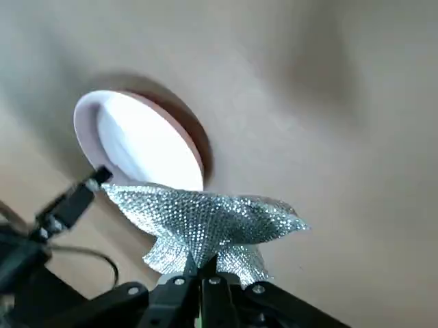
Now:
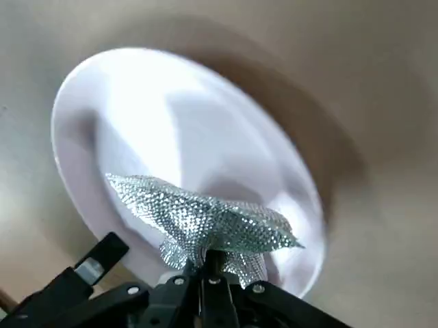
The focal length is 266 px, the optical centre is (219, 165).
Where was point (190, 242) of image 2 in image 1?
moved
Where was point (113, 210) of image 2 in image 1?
[104, 152]
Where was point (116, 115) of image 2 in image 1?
[111, 105]
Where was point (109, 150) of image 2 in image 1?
[105, 120]
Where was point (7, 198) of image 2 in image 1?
[14, 129]
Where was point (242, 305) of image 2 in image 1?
on the gripper
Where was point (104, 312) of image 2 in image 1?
on the gripper
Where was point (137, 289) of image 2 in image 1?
on the gripper
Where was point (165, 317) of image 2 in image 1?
on the gripper
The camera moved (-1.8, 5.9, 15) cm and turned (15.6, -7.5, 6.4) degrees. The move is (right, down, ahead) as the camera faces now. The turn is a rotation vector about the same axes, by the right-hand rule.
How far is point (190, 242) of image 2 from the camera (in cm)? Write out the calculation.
Match in image 1: it moved, so can't triangulate
Depth ≈ 13.1 cm
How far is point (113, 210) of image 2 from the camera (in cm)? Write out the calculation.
Match in image 1: (104, 152)
Lens distortion: small
With the camera's turn undone = (104, 152) rotated by (-15.6, 7.5, -6.4) degrees = (144, 235)
Parallax in x = 144 - 113 = 31 px
Pixels from centre = 144 - 219 = -75 px
Depth = (focal length × move right - pixels from centre × move ahead) / parallax = (266 × (-1.8) - (-75) × 15) / 31 = (-478.8 - (-1125)) / 31 = 646.2 / 31 = 20.8 cm
